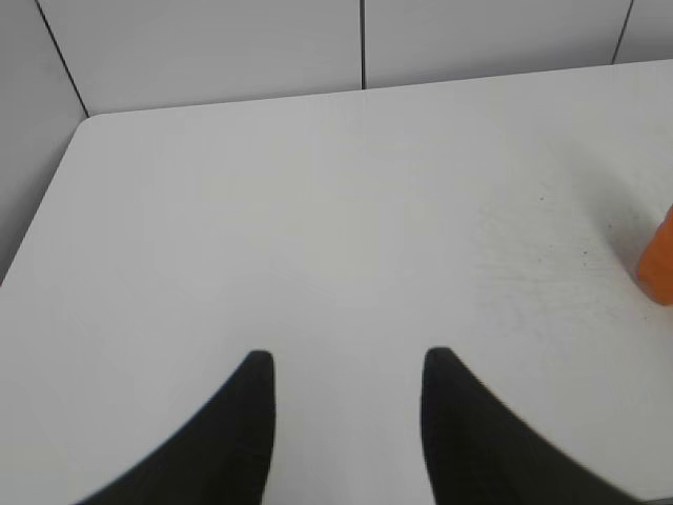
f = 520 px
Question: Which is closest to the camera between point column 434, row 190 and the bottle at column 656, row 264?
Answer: the bottle at column 656, row 264

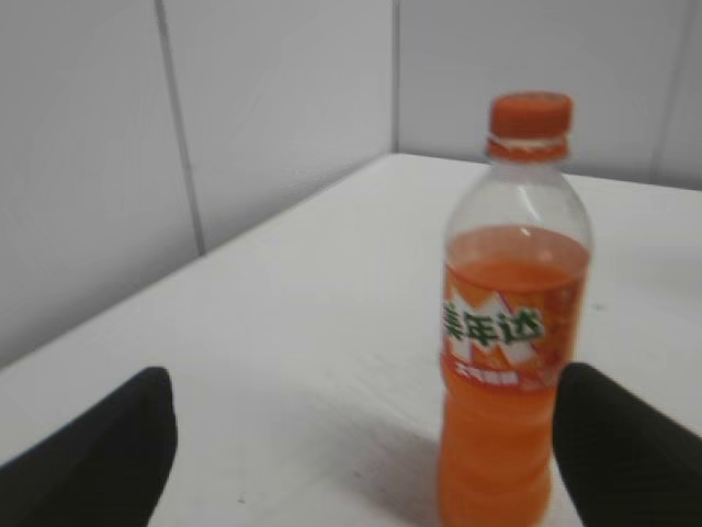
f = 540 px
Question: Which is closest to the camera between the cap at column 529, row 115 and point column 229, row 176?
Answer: the cap at column 529, row 115

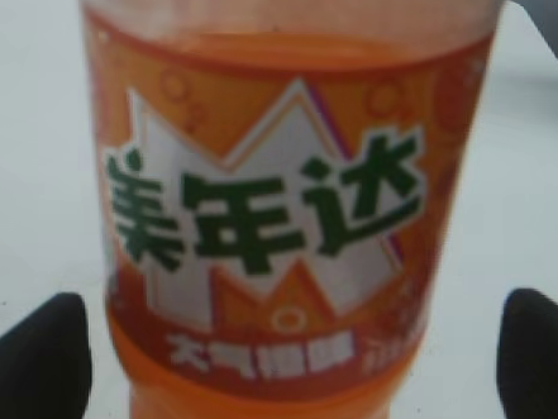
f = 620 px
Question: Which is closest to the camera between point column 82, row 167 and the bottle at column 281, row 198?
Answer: the bottle at column 281, row 198

